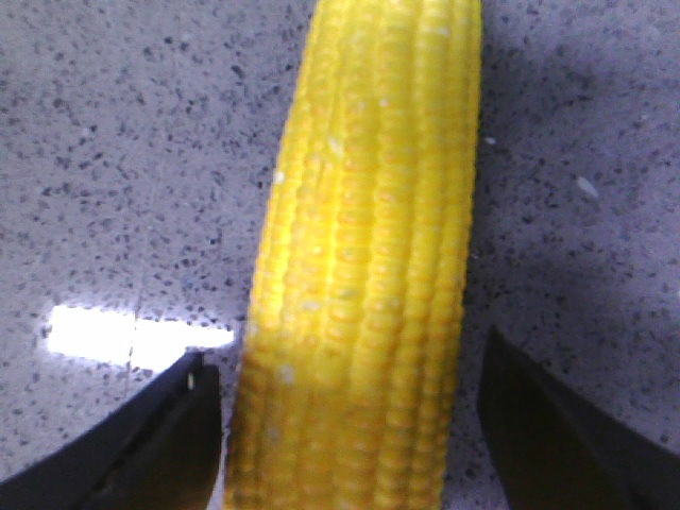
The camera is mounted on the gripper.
point 199,423 distance from viewpoint (centimeters) = 10.3
camera depth of point 304,194 (centimeters) = 11.3
point 376,376 depth estimate (centimeters) = 10.7
closer one (point 70,173, point 309,273) = point 309,273
point 559,330 distance from lens (centimeters) = 15.2
